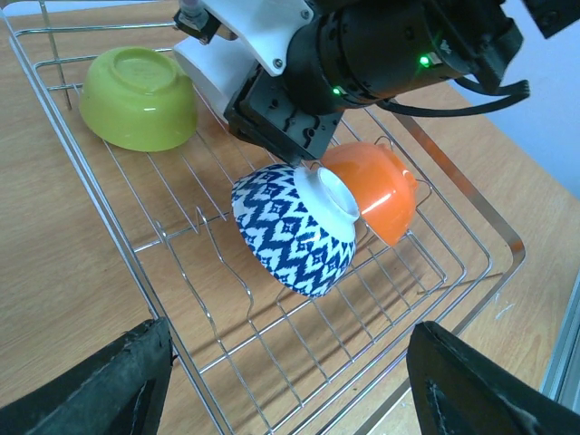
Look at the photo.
What is the depth gap between the gripper fingertips and the lime green bowl near <139, 98>, along the approach direction only?
I'd say 25.3 cm.
Is the lime green bowl near <139, 98> located at the right of the gripper, in this picture?
No
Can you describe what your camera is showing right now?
Several bowls sit in a metal wire rack on a wooden surface, with a black and white robot arm reaching in from the top and dark gripper fingers at the bottom corners.
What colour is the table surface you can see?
Light brown
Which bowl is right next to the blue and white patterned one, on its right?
The orange bowl
Measure how far the lime green bowl near <139, 98> sits above or below the gripper's centerline in the wrist view.
Target offset 2.8 cm up.
